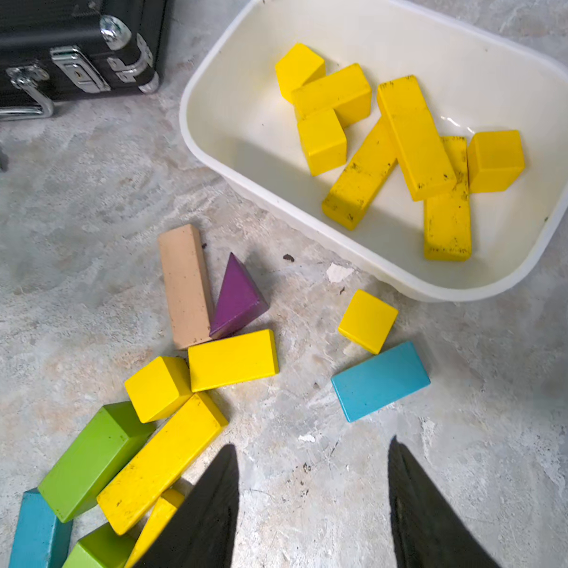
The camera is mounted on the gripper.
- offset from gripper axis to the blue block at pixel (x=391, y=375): 5.5 centimetres right and 5.9 centimetres down
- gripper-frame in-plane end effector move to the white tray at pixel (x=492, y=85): 12.8 centimetres right and 10.2 centimetres up
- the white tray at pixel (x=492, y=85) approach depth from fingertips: 19.6 centimetres
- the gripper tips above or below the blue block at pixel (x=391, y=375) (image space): below
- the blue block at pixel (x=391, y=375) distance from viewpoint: 21.2 centimetres
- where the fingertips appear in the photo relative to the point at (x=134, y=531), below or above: above
